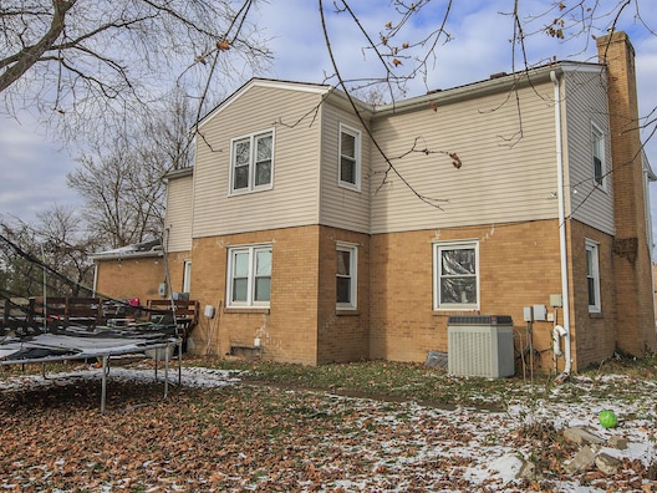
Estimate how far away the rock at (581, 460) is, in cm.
459.4
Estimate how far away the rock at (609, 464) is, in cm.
452.7
